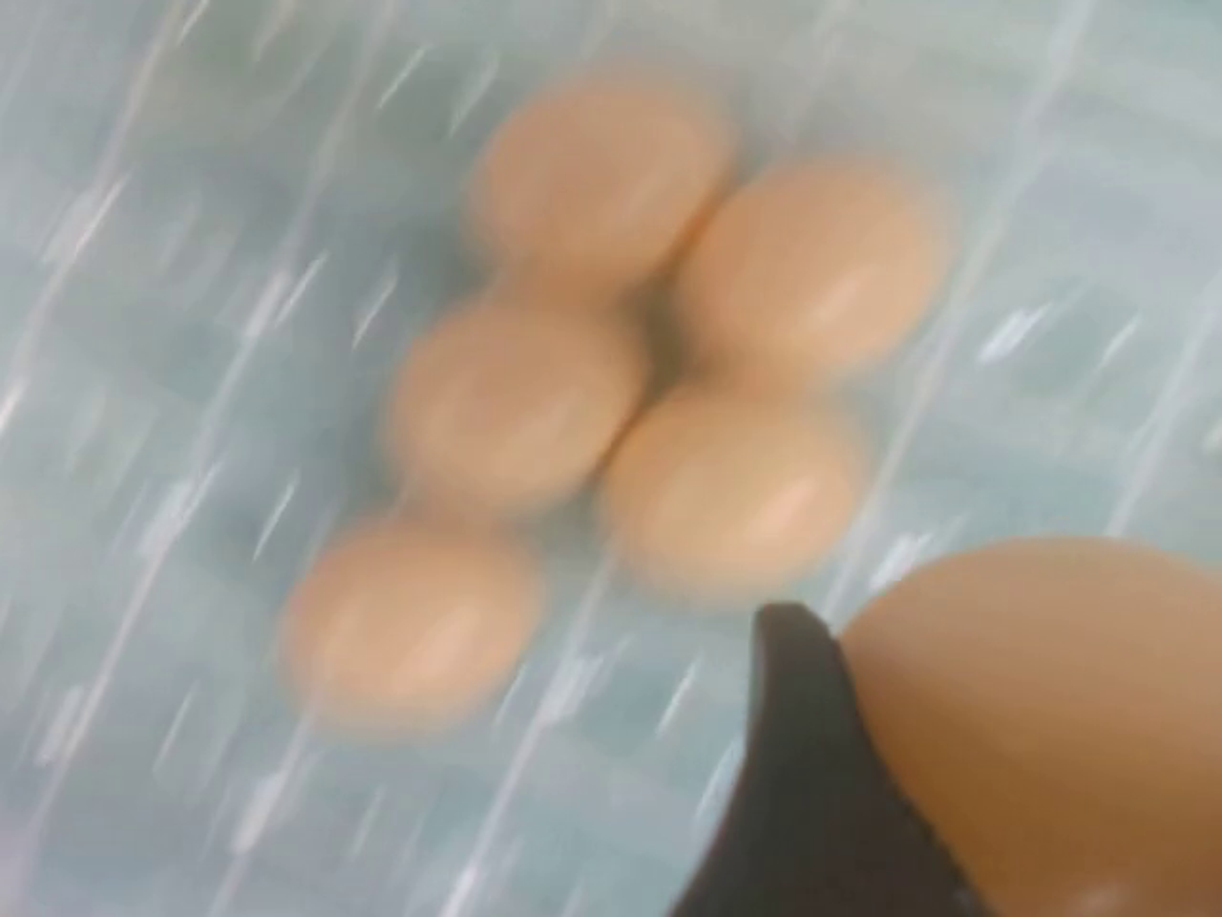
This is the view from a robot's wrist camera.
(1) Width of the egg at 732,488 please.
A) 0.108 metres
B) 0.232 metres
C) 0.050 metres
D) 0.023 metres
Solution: C)
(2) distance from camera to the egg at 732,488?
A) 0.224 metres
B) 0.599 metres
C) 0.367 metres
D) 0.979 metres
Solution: A)
